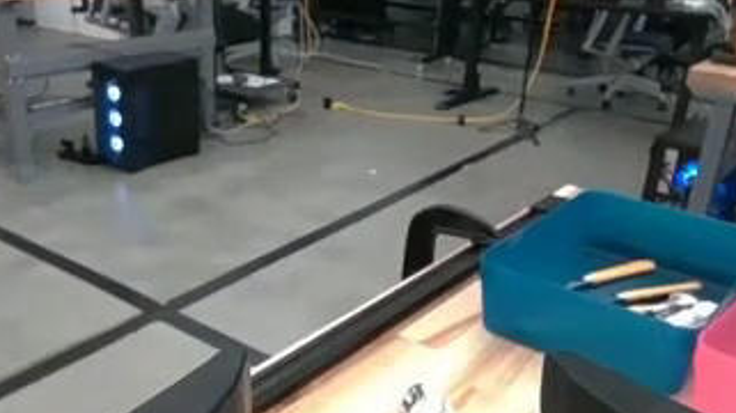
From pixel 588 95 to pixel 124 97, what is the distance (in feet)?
10.25

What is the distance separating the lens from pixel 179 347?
2.08 metres

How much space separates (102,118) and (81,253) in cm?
103.7

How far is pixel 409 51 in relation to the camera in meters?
6.11

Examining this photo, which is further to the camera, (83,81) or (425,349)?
(83,81)

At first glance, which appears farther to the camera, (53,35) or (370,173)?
(53,35)

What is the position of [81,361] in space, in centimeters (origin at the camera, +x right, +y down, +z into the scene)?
(-79.1, 42.6, 197.8)

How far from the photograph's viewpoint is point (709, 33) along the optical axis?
11.852 feet

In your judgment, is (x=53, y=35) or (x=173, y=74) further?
(x=53, y=35)

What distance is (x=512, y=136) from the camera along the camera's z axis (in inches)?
167.23

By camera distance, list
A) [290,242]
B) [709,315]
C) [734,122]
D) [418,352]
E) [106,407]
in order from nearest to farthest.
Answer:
[418,352]
[709,315]
[106,407]
[734,122]
[290,242]

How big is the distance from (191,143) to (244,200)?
25.39 inches

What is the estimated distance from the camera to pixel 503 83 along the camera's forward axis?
527.6cm

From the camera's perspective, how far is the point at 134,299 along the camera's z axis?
2327 millimetres

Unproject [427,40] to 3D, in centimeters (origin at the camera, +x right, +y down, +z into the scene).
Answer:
(45.6, -130.2, 598.7)

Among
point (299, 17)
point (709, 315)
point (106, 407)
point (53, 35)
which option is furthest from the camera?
point (299, 17)

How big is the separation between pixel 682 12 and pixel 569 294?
3.42 m

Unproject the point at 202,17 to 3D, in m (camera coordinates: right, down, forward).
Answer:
(-0.835, -0.945, 3.749)

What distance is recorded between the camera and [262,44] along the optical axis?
189.83 inches

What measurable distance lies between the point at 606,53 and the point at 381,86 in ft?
4.97

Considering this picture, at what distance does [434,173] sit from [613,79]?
2021 millimetres

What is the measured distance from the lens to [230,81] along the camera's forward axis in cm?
435.6

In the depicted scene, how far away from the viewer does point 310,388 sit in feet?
1.79
